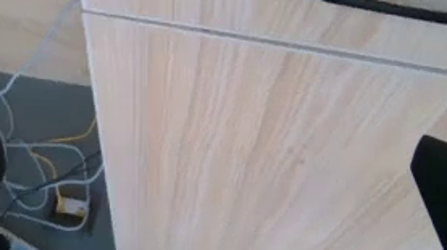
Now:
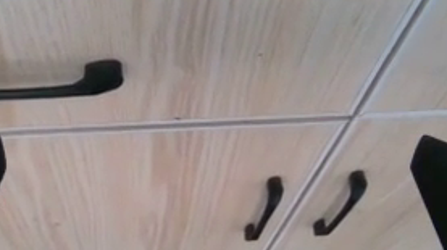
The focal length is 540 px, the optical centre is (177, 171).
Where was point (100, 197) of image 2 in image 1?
[365, 141]
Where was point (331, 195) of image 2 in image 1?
out of view
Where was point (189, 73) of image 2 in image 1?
out of view
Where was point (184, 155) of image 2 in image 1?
out of view
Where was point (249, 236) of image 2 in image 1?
out of view
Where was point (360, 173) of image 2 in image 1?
out of view
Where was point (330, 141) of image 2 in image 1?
out of view
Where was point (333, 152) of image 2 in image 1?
out of view
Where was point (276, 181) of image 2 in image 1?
out of view
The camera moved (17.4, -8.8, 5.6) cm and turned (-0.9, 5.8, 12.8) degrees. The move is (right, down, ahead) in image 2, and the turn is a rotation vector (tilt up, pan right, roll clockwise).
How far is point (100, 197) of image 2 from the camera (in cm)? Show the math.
Same point in image 1: (365, 141)
Lens distortion: small
With the camera's turn undone = (365, 141) rotated by (0.9, -5.8, -12.8) degrees = (294, 100)
Shift in x = 294 - 100 = 194 px
Pixels from centre = 294 - 177 = 117 px
Depth = (focal length × move right - pixels from centre × move ahead) / shift = (540 × 17.4 - 117 × 5.6) / 194 = (9396 - 655.2) / 194 = 8740.8 / 194 = 45.1 cm
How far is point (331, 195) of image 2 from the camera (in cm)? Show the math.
Same point in image 1: out of view, so can't triangulate
Depth by eye ≈ 48.9 cm
